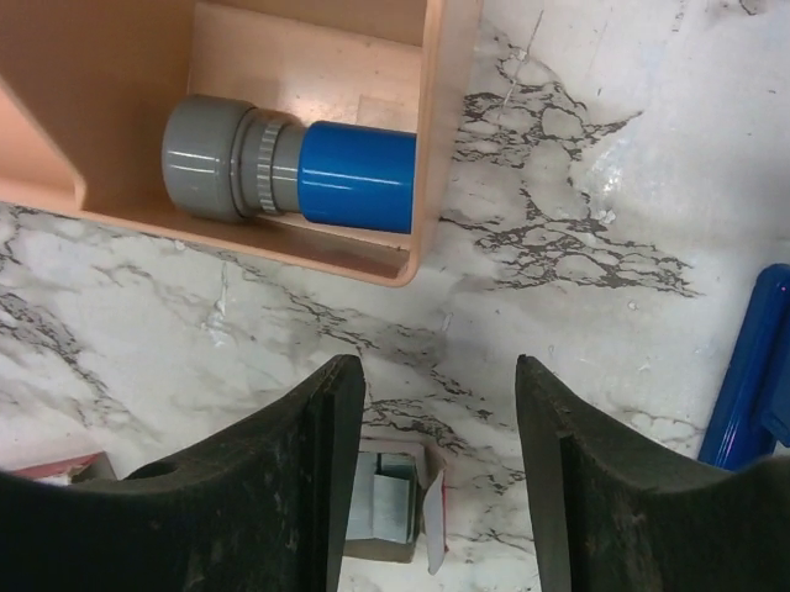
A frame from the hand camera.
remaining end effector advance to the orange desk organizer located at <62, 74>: 1.1 inches
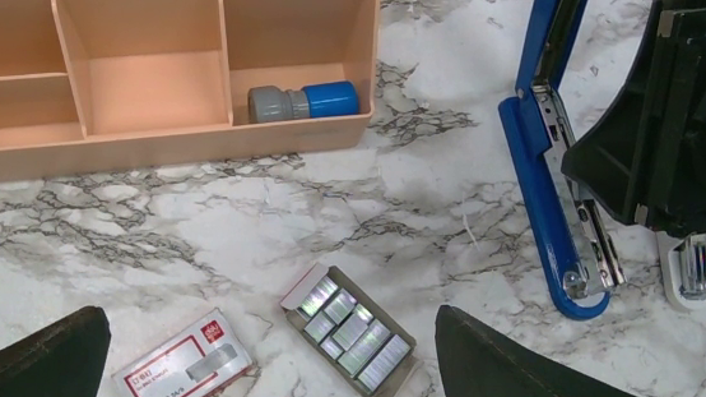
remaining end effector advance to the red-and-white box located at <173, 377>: 2.3 inches
